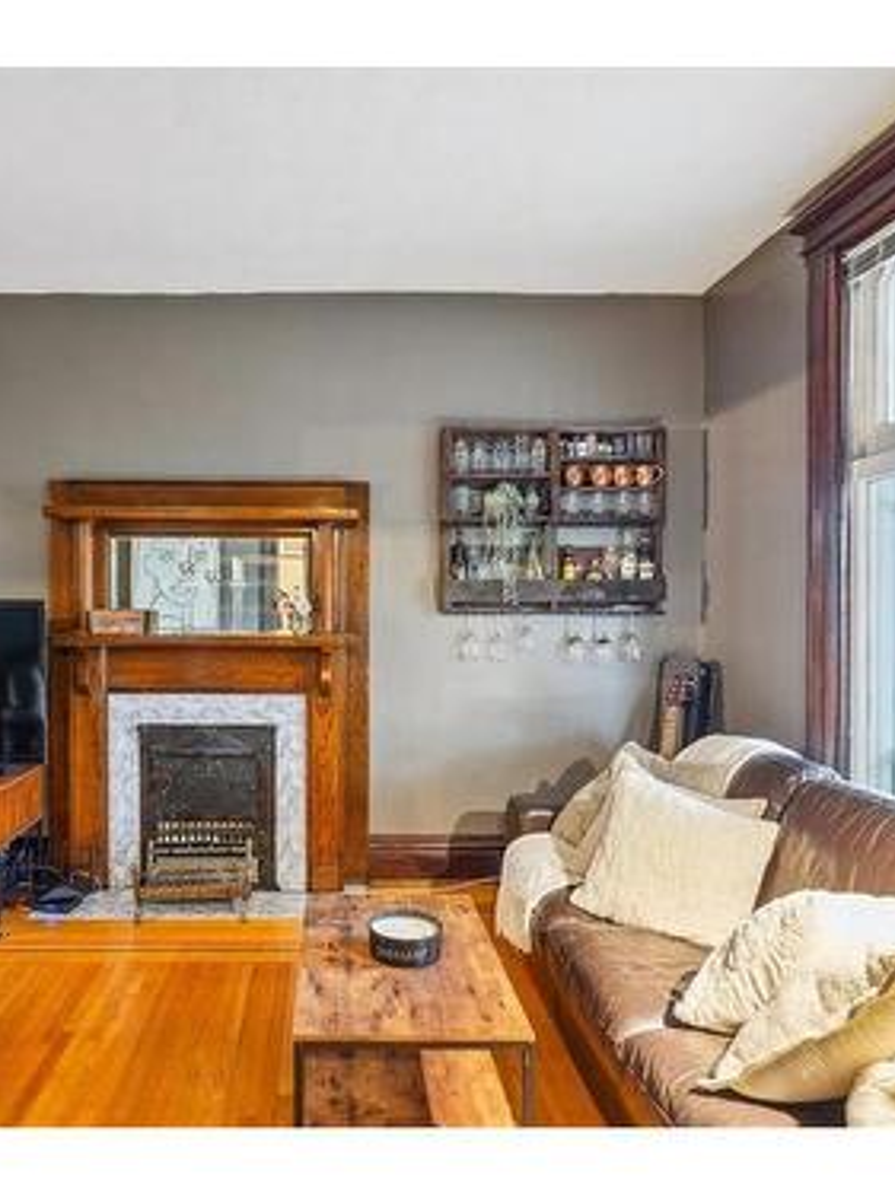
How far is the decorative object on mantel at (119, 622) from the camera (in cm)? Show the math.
Edge pixels: (87, 622), (159, 622)
Actual span ≈ 32.1 cm
Span in the image = 159 − 87 = 72 px
Focal length ≈ 910 px
Distance from the camera = focal length × actual span ÷ span in the image = 910 × 32.1 ÷ 72 = 405.7 cm
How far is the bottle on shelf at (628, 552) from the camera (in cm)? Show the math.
Edge pixels: (627, 530), (630, 580)
Actual span ≈ 23.2 cm
Span in the image = √((630 − 627)² + (580 − 530)²) = 50 px
Distance from the camera = focal length × actual span ÷ span in the image = 910 × 23.2 ÷ 50 = 422.2 cm
